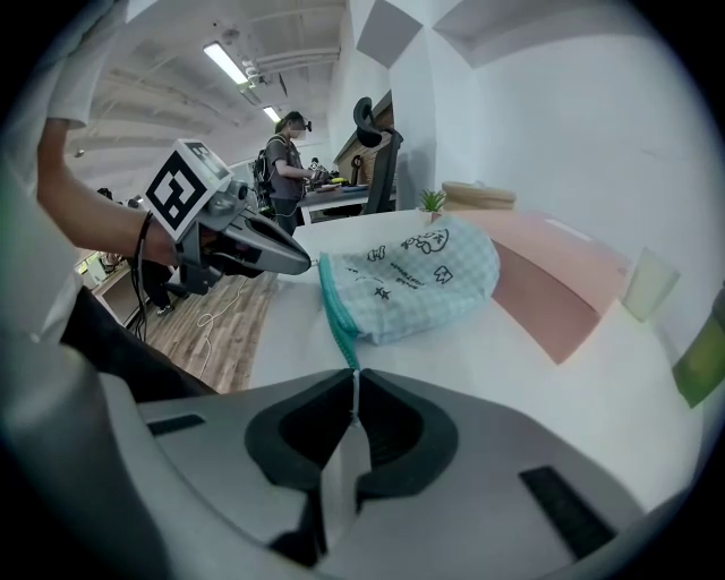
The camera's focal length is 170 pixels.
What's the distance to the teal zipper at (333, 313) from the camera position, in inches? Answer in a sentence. From where the picture was taken, the teal zipper at (333, 313) is about 5.6 inches away.
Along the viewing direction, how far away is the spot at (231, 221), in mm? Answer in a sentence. The z-distance from the camera to the spot at (231, 221) is 147 millimeters.
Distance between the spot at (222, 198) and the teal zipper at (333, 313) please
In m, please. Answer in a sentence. Measured point to point, the spot at (222, 198) and the teal zipper at (333, 313) are 0.169 meters apart.
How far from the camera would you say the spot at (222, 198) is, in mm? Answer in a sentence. Relative to the camera, the spot at (222, 198) sits at a depth of 140 millimeters.
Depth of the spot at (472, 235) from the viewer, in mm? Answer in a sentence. Along the camera's viewing axis, the spot at (472, 235) is 129 millimeters out.
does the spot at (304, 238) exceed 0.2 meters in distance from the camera Yes.
